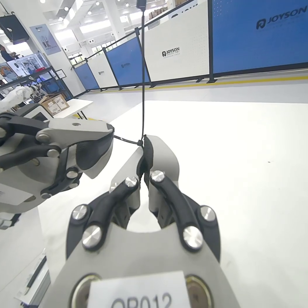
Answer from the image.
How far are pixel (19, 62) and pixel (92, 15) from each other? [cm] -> Straight-line distance, pixel (19, 62) to pixel (92, 15): 259 centimeters.
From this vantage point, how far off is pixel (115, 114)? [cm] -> Pixel (115, 114) lies at roughly 239 centimeters from the camera.
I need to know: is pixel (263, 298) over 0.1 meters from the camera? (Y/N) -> Y
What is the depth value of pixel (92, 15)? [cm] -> From the viewpoint of this photo, pixel (92, 15) is 376 centimeters away.
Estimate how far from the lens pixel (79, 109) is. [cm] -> Pixel (79, 109) appears at a camera distance of 128 centimeters.
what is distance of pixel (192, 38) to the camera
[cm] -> In camera coordinates, pixel (192, 38) has a depth of 194 centimeters.
